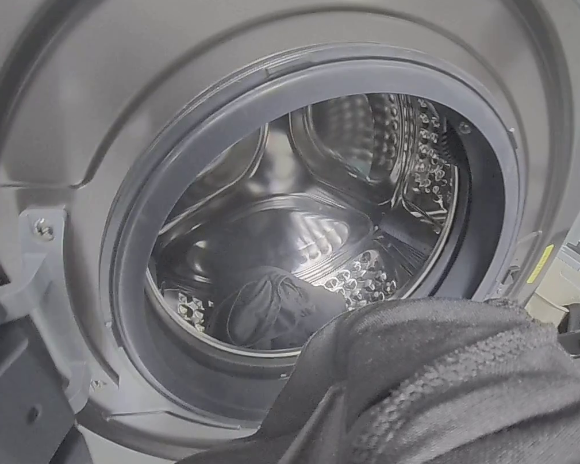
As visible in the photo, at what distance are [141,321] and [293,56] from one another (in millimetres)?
152

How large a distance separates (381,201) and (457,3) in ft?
1.437

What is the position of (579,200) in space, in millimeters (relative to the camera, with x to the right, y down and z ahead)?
(328, -36, 238)

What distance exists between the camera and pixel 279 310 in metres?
0.403

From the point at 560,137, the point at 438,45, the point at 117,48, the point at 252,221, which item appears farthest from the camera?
the point at 252,221

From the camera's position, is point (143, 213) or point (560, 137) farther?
point (560, 137)

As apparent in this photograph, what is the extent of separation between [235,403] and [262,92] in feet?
0.795

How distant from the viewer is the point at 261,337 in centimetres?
39.3

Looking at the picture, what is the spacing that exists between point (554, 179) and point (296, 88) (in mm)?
261

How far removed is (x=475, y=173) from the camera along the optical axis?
0.715 feet

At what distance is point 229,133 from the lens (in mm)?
121

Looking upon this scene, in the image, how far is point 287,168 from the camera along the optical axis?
439mm

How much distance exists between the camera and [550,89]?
0.152 m

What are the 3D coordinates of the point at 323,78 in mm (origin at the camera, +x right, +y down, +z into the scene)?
(12, -65, 117)

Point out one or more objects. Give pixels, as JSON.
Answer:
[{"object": "cloth", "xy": [477, 440]}]

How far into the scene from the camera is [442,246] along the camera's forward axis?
31.2 cm

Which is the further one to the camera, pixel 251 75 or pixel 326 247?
pixel 326 247

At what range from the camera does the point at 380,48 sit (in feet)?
0.382
